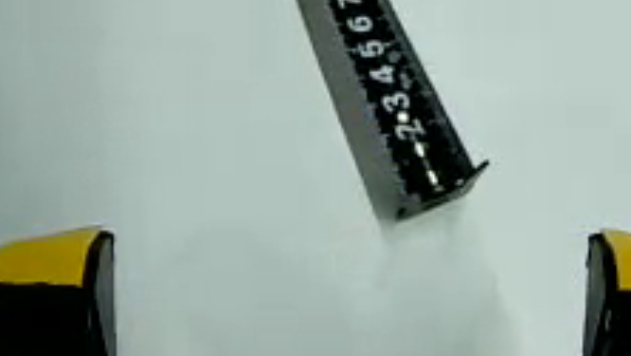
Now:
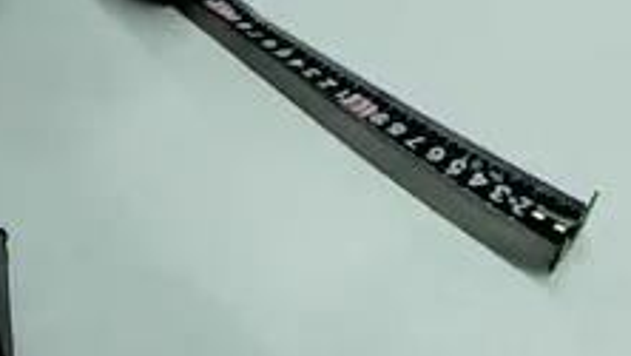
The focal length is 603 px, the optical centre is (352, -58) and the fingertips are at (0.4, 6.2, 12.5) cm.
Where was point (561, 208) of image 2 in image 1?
[447, 156]
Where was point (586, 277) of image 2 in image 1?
[440, 249]
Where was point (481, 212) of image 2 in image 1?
[362, 116]
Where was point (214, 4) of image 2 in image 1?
out of view
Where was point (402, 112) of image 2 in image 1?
out of view
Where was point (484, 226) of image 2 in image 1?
[360, 135]
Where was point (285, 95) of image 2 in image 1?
out of view
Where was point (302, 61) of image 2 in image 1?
out of view
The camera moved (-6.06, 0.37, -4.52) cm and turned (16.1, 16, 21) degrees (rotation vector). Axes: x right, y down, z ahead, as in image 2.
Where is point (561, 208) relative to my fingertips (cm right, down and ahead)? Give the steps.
In image 1: (447, 156)
Lens distortion: too large to triangulate
Depth ~ 18.8 cm
Right of the camera ~ 7.3 cm
Down from the camera ~ 9.3 cm
From the fingertips = (right, down, depth) - fingertips = (7.3, 9.3, 18.8) - (0.4, 6.2, 12.5) = (6.9, 3.1, 6.3) cm
Would the fingertips close on that exact spot? no
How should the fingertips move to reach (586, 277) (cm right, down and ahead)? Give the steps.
In image 1: (440, 249)
Lens distortion: too large to triangulate
Depth ~ 17.6 cm
Right of the camera ~ 8.2 cm
Down from the camera ~ 11.7 cm
From the fingertips = (right, down, depth) - fingertips = (8.2, 11.7, 17.6) - (0.4, 6.2, 12.5) = (7.8, 5.5, 5.1) cm
Would the fingertips close on that exact spot? no
